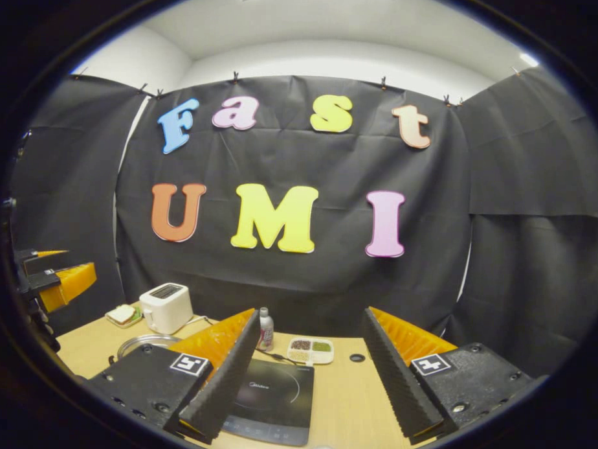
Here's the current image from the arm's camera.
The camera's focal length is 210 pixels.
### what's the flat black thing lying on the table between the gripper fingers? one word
cooktop

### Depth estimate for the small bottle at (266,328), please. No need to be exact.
About 574 mm.

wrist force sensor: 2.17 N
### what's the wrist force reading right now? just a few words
2.17 N

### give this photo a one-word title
workspace

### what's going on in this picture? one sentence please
a fisheye view past a gripper's two orange and black fingers shows a wooden table with a few kitchen items, in front of a black curtain with big colorful letters on it.

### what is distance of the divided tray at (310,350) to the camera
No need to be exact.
About 591 mm.

